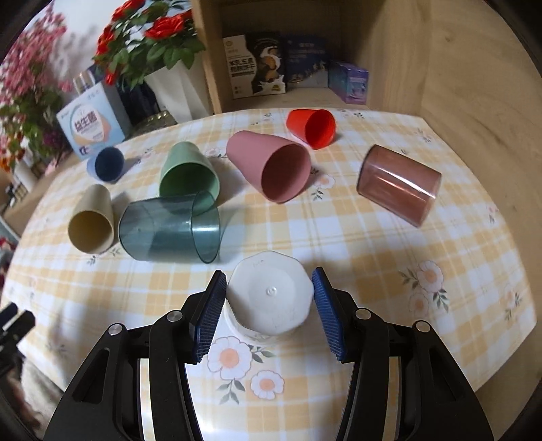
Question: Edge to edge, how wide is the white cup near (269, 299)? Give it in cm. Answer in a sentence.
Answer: Measured across, the white cup near (269, 299) comes to 4.5 cm.

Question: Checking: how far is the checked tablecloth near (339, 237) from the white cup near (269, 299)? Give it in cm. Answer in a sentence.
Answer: In the real scene, the checked tablecloth near (339, 237) and the white cup near (269, 299) are separated by 13.3 cm, point to point.

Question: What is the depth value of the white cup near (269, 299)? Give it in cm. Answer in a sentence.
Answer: The white cup near (269, 299) appears at a camera distance of 10.2 cm.

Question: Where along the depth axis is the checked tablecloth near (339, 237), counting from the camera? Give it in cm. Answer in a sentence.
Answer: The camera sees the checked tablecloth near (339, 237) at a depth of 20.9 cm.

